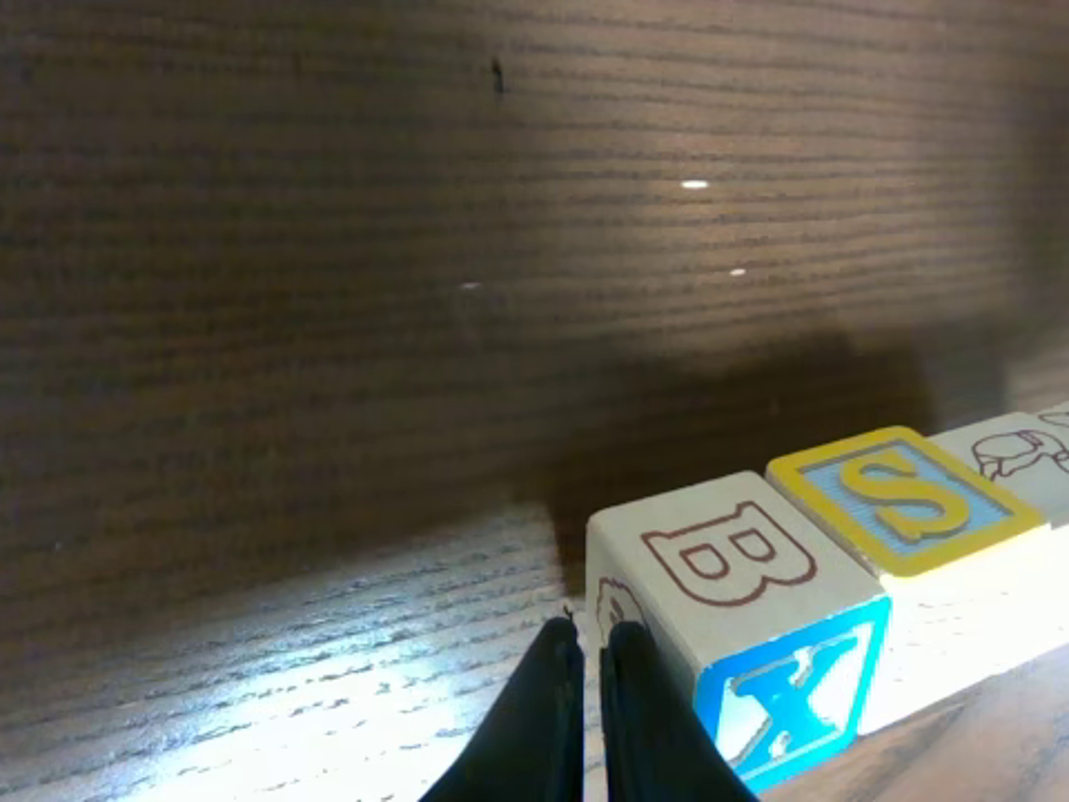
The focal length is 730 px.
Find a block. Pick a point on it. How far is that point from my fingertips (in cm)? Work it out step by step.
Where the fingertips would meet: pixel (588, 658), depth ≈ 9.5 cm
Block: pixel (711, 564), depth ≈ 9.4 cm
Ahead = object depth - fingertip depth = 9.4 - 9.5 = -0.1 cm
Right of the fingertips ≈ 1.6 cm
Down from the fingertips ≈ -1.3 cm
Total distance = √(ahead² + right² + down²) = √((-0.1)² + 1.6² + (-1.3)²) = 2.1 cm
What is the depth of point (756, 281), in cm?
13.5
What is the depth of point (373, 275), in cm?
10.4
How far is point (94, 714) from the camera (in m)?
0.095
